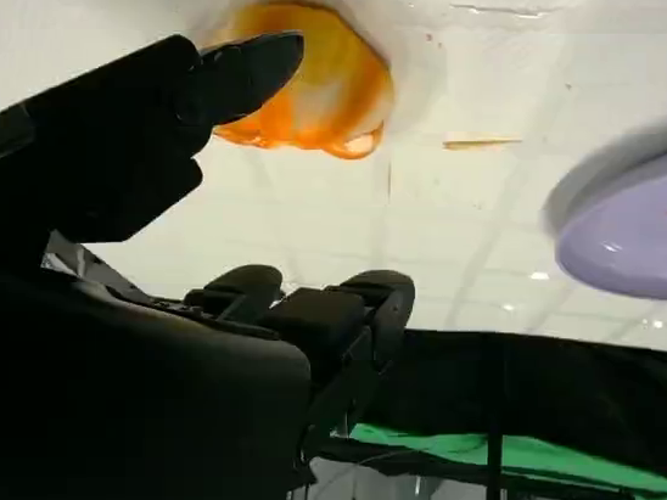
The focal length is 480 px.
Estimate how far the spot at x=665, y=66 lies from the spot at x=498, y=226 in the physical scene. 16.2 cm.
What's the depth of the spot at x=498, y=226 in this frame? 36.2 cm.
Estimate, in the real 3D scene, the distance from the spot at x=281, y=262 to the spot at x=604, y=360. 73.7 cm.
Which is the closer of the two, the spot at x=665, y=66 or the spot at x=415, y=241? The spot at x=665, y=66.
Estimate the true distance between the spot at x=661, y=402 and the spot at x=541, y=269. 67.3 cm.
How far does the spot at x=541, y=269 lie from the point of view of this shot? 41.9 cm.
